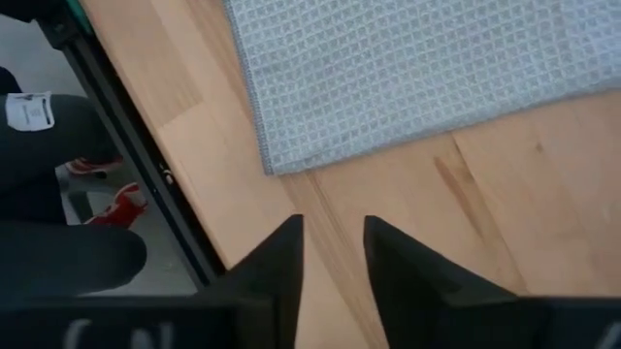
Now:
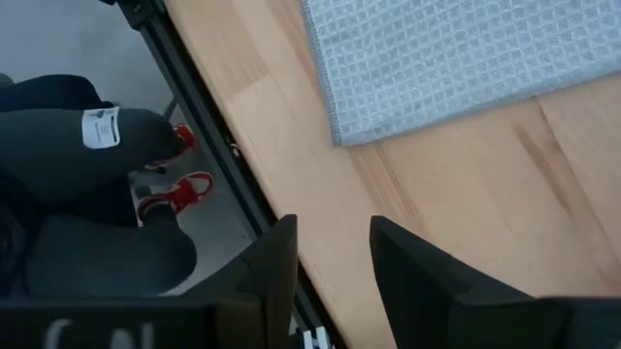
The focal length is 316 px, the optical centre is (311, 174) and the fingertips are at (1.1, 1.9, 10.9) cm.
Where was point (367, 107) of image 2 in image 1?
[297, 137]
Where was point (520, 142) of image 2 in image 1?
[439, 172]
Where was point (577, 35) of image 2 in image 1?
[480, 78]
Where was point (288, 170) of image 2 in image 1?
[222, 198]
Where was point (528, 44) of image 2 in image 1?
[440, 84]
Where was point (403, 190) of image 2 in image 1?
[334, 217]
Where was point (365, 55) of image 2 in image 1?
[296, 87]
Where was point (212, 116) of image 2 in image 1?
[143, 142]
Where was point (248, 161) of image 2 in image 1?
[183, 188]
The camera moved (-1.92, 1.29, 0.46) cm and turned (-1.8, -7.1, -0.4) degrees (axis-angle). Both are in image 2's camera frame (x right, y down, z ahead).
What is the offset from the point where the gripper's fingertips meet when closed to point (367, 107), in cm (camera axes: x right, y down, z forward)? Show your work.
Match in image 1: (297, 137)
Lens distortion: small
With the camera's turn undone = (297, 137) rotated by (1.8, 7.1, 0.4) degrees = (337, 127)
Parallax in x = 337 - 367 = -30 px
Pixels from centre = 337 - 311 = 26 px
Depth = (focal length * move right - pixels from centre * move ahead) / parallax = (316 * (-1.92) - 26 * 0.46) / (-30) = (-606.72 - 11.96) / (-30) = -618.68 / (-30) = 20.6 cm
Right of the camera = (x - centre x) * depth / focal length = (367 - 311) * 20.6 / 316 = 3.7 cm
Down from the camera = (y - centre y) * depth / focal length = (107 - 174) * 20.6 / 316 = -4.4 cm
Offset = (right, down, depth) - fingertips = (3.7, -4.4, 20.6) - (1.1, 1.9, 10.9) = (2.6, -6.3, 9.7) cm
Is that point where the fingertips would close? no
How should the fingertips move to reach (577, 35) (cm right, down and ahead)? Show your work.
Match in image 1: (480, 78)
Lens distortion: small
With the camera's turn undone = (480, 78) rotated by (1.8, 7.1, 0.4) degrees = (537, 60)
Parallax in x = 537 - 577 = -40 px
Pixels from centre = 537 - 311 = 226 px
Depth = (focal length * move right - pixels from centre * move ahead) / parallax = (316 * (-1.92) - 226 * 0.46) / (-40) = (-606.72 - 103.96) / (-40) = -710.68 / (-40) = 17.8 cm
Right of the camera: about 15.2 cm
Down from the camera: about -8.0 cm
Offset = (right, down, depth) - fingertips = (15.2, -8.0, 17.8) - (1.1, 1.9, 10.9) = (14.1, -9.9, 6.9) cm
Is that point where the fingertips would close? no
